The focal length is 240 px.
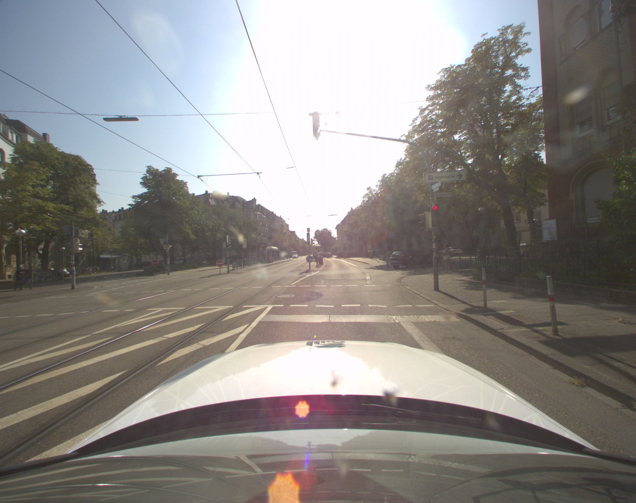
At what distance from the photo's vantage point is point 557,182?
12.1 m

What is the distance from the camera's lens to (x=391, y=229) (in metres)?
28.3

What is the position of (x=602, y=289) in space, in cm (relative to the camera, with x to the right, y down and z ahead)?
(642, 88, 544)

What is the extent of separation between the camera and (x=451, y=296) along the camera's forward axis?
7318 millimetres

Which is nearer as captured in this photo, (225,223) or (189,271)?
(189,271)

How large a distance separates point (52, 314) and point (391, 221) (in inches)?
1068

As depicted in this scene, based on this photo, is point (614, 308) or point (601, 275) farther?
point (601, 275)

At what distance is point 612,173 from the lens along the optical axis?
16.1 feet

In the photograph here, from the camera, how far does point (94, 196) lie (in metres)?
30.5

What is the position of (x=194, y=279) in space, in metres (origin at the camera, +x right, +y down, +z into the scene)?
(-9.23, 2.10, 17.12)

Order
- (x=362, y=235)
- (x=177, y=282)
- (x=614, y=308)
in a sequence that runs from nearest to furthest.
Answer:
(x=614, y=308) → (x=177, y=282) → (x=362, y=235)

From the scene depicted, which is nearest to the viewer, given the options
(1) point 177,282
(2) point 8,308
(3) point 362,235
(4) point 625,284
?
(4) point 625,284

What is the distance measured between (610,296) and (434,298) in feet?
11.9

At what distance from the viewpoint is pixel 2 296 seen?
12.3 metres

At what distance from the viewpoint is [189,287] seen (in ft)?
40.9

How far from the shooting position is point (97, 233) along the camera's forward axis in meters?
31.6

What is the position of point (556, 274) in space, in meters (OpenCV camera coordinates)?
(7.05, 0.73, 7.16)

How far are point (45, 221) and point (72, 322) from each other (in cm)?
2128

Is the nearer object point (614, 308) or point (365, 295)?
point (614, 308)

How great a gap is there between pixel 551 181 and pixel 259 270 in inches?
887

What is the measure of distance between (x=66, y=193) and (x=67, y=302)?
25.7 metres

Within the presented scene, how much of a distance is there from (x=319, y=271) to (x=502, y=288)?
13.1 metres

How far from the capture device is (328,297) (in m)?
7.85
